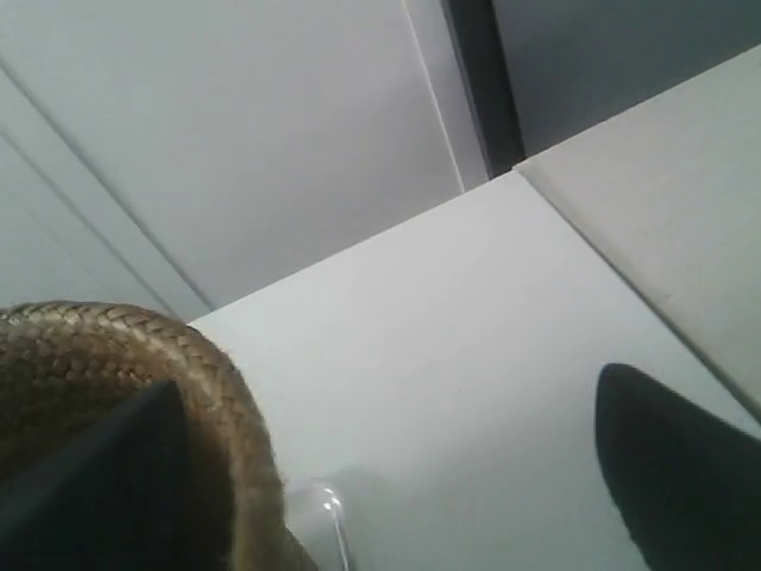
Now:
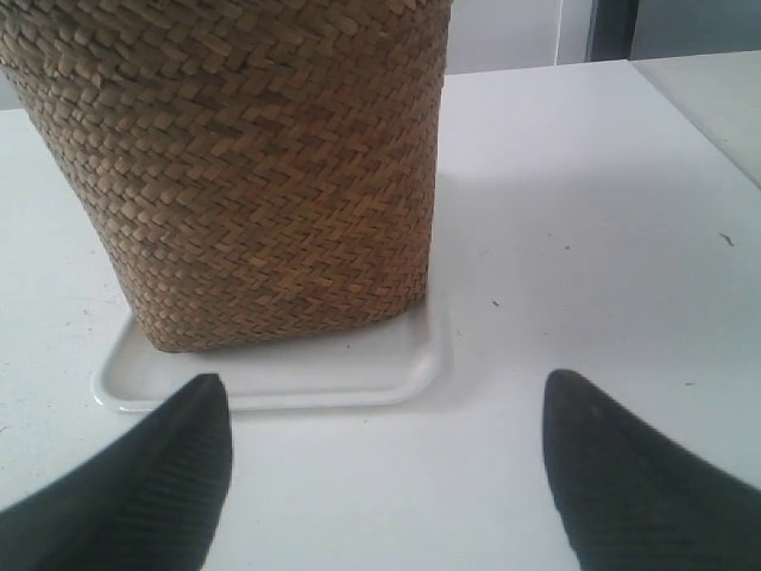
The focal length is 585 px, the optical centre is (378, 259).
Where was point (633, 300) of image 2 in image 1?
out of view
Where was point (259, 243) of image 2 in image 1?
out of view
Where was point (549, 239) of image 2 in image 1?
out of view
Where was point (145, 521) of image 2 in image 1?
on the gripper
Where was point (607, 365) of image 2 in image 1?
out of view
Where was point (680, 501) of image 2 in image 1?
on the gripper
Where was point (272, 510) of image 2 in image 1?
out of view
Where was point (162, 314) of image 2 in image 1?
out of view
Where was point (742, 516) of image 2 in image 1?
on the gripper
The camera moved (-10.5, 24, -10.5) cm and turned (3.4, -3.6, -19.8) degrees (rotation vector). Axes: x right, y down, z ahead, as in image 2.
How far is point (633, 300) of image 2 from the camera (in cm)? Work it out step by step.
Same point in image 1: out of view, so can't triangulate
Depth by eye ≈ 36.0 cm
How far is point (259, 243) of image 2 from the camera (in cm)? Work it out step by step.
Same point in image 1: out of view, so can't triangulate
Depth by eye ≈ 28.3 cm
